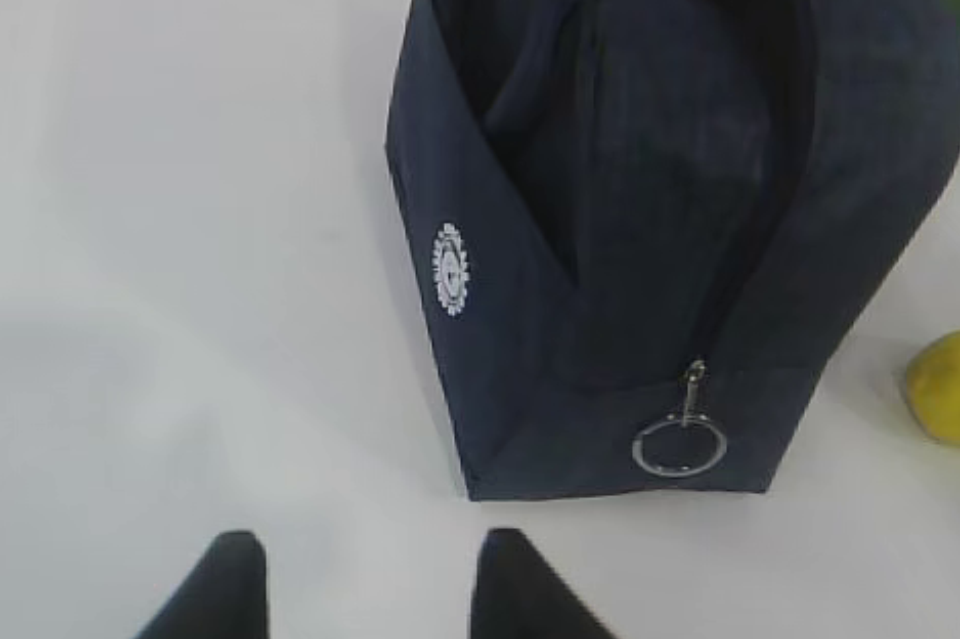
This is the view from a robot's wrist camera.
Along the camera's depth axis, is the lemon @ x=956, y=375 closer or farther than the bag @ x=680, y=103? farther
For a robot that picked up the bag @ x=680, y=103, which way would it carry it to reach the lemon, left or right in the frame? right
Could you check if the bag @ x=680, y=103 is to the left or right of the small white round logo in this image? right
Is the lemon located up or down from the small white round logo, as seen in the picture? down
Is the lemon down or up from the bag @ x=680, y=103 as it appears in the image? down
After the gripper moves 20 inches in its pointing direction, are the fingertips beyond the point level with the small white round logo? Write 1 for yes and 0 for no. 1
